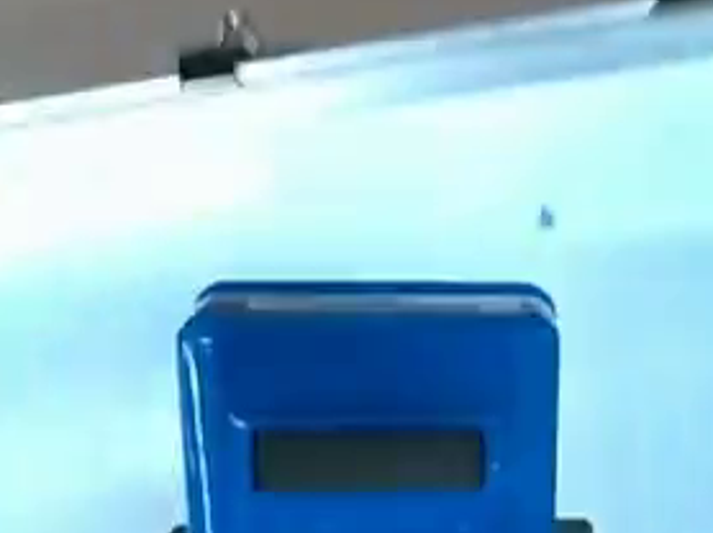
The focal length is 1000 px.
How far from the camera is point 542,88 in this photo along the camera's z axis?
22.9 centimetres

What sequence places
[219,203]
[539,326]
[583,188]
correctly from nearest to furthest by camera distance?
1. [539,326]
2. [583,188]
3. [219,203]

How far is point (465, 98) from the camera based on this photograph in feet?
0.768

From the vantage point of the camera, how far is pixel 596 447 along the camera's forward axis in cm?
23.5

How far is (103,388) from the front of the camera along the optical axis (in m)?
0.270

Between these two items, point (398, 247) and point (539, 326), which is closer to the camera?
point (539, 326)

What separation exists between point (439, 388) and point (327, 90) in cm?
12.9

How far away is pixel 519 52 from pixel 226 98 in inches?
2.93

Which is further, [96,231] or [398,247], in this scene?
[96,231]

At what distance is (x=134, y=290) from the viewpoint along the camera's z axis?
0.867 ft

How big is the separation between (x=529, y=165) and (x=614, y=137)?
0.82 inches

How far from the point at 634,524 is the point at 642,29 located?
0.116 m

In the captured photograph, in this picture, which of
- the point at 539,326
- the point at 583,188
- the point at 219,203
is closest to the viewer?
the point at 539,326

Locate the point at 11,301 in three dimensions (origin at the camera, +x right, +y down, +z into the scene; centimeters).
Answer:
(-9.2, 0.9, 27.5)

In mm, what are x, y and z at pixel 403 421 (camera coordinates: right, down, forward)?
(6, 20, 131)

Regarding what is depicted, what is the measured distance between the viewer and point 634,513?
0.768 ft

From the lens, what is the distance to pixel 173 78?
0.257 m

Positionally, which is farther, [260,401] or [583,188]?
[583,188]

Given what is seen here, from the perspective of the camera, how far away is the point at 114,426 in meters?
0.270

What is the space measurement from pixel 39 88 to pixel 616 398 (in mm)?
175

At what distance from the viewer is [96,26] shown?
272 mm

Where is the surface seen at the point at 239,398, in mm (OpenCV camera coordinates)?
(-15, 17, 132)

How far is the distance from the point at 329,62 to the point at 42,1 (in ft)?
0.292
